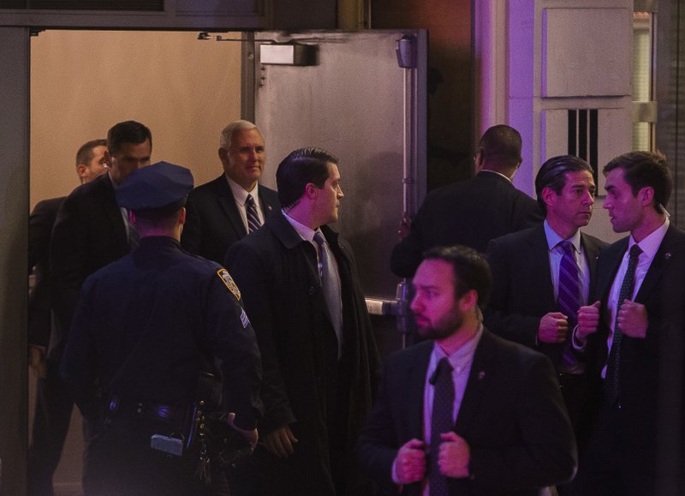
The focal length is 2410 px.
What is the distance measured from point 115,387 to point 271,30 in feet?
19.1

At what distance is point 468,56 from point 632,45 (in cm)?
129

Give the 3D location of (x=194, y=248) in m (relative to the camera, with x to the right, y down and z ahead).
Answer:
(-0.76, 0.00, 12.49)

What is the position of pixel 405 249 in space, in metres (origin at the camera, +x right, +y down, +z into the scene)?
(0.33, 0.01, 12.56)

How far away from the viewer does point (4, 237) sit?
1372cm

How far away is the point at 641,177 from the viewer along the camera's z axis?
386 inches

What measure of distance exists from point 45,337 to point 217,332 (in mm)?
5283

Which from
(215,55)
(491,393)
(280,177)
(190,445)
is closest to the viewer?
(491,393)

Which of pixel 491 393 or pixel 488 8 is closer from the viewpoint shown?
pixel 491 393

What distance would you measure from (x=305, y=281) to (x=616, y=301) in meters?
1.30

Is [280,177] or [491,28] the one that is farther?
[491,28]

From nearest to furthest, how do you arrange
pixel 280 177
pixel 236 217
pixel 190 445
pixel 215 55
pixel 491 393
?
pixel 491 393 → pixel 190 445 → pixel 280 177 → pixel 236 217 → pixel 215 55

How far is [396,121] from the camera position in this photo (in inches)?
535

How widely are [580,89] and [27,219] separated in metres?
3.23

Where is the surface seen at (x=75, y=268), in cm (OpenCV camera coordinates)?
(-138, 11, 1250)

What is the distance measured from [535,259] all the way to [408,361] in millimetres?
3410

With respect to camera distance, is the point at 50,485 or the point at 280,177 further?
the point at 50,485

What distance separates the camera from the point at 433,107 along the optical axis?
14.9 meters

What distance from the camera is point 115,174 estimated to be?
12805 millimetres

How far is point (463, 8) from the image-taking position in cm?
1486

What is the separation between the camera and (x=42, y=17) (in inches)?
539

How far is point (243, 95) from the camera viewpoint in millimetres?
15359

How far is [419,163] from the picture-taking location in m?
13.5
